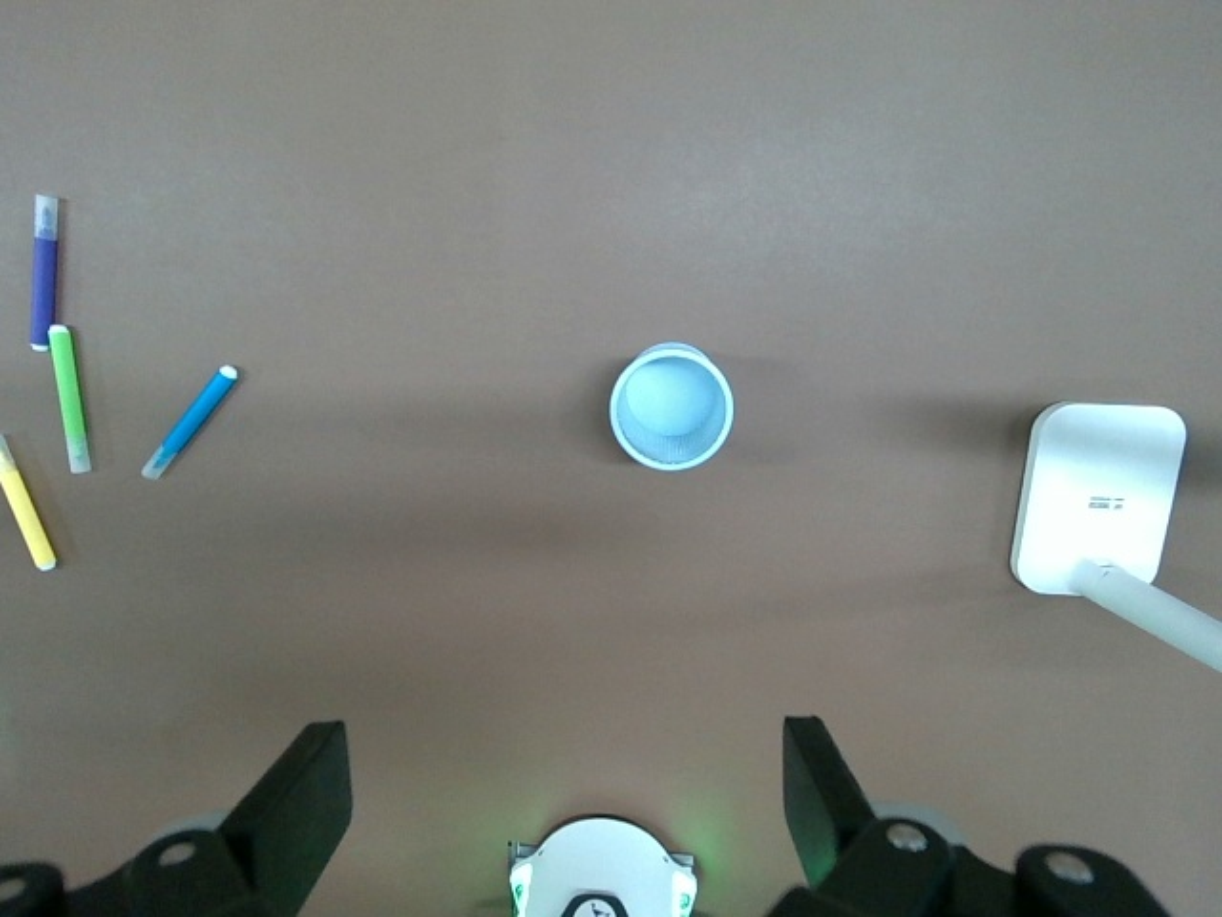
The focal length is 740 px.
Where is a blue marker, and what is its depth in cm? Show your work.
Location: (44, 205)
Edges: (41, 350), (47, 198)
Span in the image = sqrt((47 - 41)^2 + (350 - 198)^2) = 152 px
Real span ≈ 13.0 cm
Depth = focal length * real span / span in the image = 740 * 13.0 / 152 = 63.3 cm
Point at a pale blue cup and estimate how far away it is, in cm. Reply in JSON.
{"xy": [673, 400], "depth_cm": 63.1}
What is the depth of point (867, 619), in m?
0.68
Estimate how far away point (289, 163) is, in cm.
60.8
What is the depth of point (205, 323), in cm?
64.3
